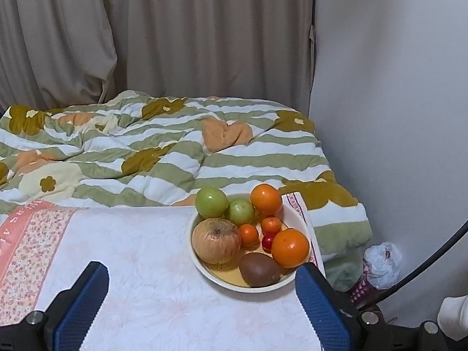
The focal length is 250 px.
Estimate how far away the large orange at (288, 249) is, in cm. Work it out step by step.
Physical size ≈ 5.6 cm
Edge pixels: (276, 262), (304, 234)
Size in the image = √((304 − 276)² + (262 − 234)²) = 40 px
Depth = focal length × physical size ÷ size in the image = 250 × 5.6 ÷ 40 = 35.0 cm
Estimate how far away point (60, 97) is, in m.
1.280
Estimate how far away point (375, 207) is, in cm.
75.8
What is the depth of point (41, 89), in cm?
121.4
